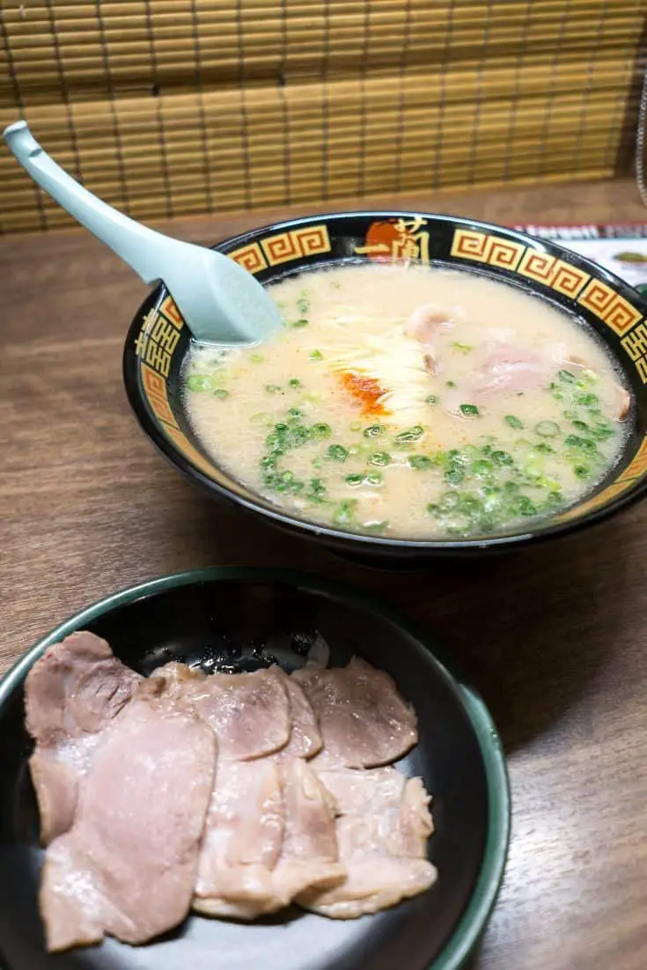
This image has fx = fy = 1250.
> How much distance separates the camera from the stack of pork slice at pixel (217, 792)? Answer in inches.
It's 16.2 in away.
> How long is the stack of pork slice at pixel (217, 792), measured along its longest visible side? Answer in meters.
close to 0.128 m
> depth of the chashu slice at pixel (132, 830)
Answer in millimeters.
Somewhere near 400 mm.
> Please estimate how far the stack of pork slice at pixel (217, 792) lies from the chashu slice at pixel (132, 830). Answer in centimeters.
Somewhere around 3.0 cm.
